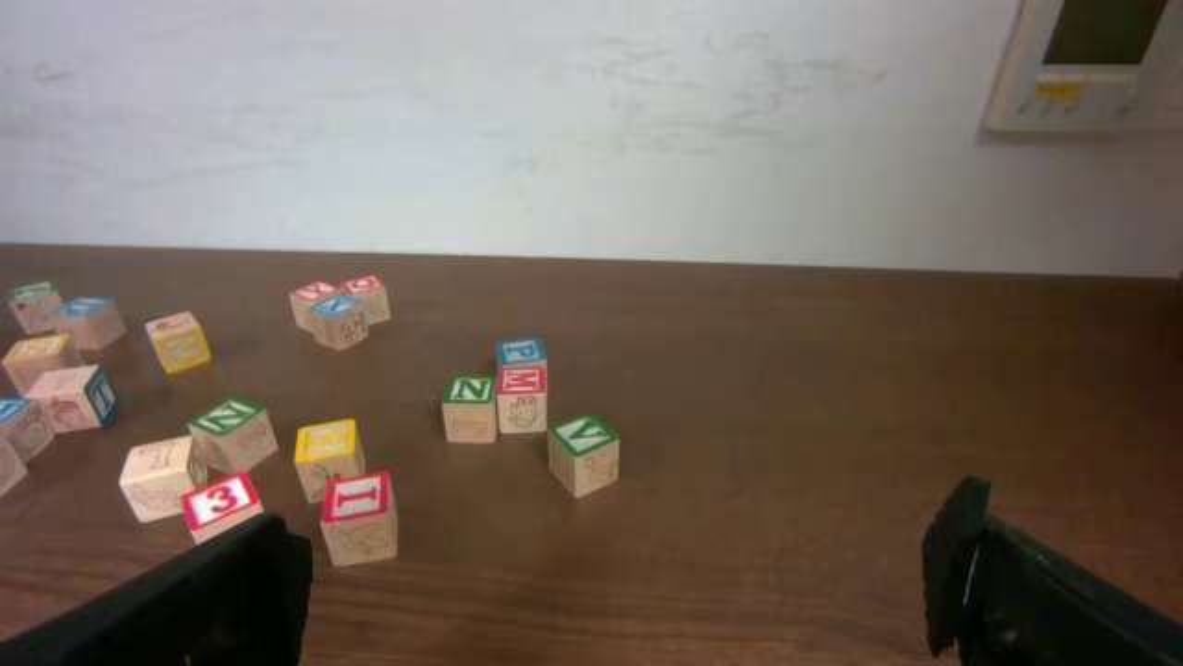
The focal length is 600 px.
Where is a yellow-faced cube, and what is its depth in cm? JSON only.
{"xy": [174, 332], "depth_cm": 42.8}
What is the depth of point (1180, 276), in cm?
60.4
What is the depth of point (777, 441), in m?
0.377
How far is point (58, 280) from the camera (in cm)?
57.1
